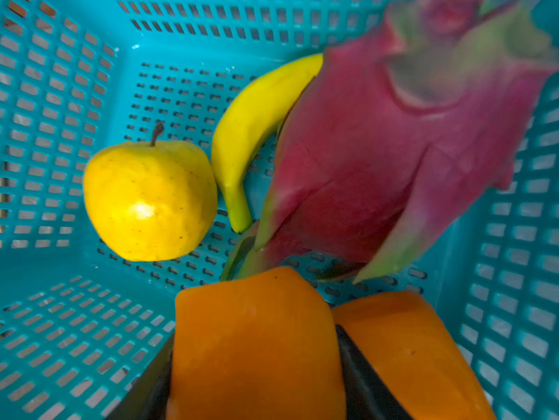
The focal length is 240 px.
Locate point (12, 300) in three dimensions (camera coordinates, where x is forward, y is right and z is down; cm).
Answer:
(15.0, -18.6, 5.9)

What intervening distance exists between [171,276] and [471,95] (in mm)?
200

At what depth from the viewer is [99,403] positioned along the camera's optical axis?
0.111 metres

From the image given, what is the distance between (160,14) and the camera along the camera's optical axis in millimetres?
163

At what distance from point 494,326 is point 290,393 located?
0.371 feet

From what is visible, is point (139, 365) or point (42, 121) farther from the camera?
point (42, 121)

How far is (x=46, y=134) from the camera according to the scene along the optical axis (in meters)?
0.159

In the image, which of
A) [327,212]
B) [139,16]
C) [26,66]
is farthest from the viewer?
[139,16]

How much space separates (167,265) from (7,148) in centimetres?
13.3

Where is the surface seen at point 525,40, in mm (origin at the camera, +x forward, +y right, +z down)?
(68, 66, -43)

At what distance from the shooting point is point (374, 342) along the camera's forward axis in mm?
103

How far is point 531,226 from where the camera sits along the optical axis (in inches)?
4.68

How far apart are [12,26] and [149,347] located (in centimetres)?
21.7

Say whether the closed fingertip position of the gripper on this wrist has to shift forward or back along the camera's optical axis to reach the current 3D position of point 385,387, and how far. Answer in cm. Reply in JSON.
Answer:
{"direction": "back", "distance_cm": 2.8}

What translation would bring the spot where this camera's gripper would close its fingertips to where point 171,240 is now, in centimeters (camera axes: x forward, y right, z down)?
(3.3, -5.2, -3.2)

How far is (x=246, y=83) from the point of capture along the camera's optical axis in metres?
0.177

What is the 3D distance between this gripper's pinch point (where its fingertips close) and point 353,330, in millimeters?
42

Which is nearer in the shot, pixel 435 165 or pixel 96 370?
pixel 435 165

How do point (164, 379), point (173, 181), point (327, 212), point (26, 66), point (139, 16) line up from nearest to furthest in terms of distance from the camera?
point (164, 379) < point (327, 212) < point (173, 181) < point (26, 66) < point (139, 16)

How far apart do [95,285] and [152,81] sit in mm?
168

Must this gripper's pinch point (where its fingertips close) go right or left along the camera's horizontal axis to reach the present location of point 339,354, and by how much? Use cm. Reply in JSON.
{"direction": "right", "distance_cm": 2.9}

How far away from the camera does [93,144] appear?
0.191 m

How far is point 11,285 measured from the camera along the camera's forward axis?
0.506 feet

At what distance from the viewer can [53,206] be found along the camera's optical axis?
7.11 inches

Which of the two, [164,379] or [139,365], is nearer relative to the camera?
[164,379]

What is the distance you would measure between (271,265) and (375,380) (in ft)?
0.228

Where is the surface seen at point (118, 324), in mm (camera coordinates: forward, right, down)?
(155, -111, 74)
